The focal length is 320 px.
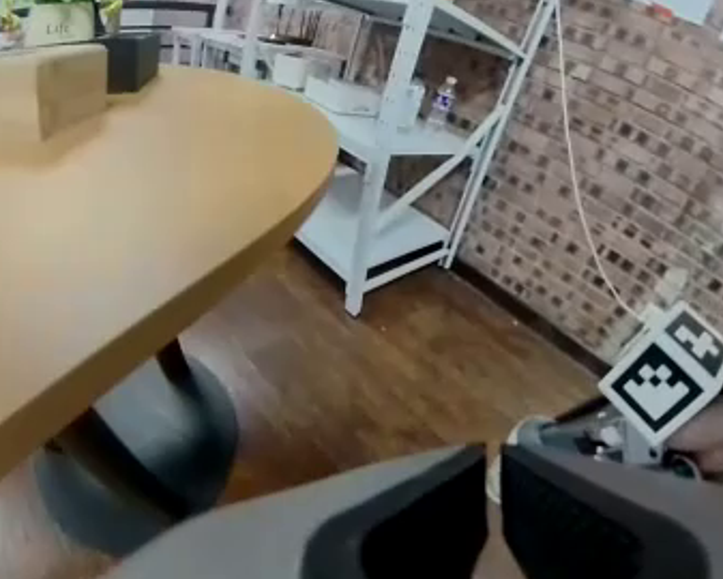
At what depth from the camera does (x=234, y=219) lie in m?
0.222

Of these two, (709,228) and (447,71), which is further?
(447,71)

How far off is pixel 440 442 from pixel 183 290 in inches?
32.85

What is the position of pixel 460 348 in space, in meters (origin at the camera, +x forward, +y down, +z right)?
(1.106, 0.214, 0.343)

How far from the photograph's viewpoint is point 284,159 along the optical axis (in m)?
0.318

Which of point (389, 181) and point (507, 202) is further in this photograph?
point (389, 181)

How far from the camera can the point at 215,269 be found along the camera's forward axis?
0.183 m

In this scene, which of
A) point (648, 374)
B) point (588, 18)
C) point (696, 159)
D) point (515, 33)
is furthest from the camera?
point (515, 33)

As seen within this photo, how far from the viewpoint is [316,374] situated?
0.971m

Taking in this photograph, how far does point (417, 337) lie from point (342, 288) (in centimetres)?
35.3

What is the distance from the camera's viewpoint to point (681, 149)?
0.611m

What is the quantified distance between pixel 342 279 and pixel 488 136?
79.5 cm

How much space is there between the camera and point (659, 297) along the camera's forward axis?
2.583ft

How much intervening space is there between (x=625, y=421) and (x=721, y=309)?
104.1cm

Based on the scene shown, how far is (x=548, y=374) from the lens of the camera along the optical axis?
103.9 cm

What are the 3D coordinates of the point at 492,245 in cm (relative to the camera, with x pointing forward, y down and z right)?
(127.3, -19.1, 53.9)

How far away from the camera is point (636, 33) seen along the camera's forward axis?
0.597 metres

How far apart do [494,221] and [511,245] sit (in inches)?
4.84

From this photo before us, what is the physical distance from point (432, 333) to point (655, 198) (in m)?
0.911

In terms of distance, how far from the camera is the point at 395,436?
835 mm

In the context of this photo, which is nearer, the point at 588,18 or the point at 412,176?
the point at 588,18

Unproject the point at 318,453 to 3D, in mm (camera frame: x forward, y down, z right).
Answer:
(786, 402, -123)

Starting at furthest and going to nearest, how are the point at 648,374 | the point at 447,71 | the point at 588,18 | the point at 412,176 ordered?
the point at 412,176 → the point at 447,71 → the point at 588,18 → the point at 648,374
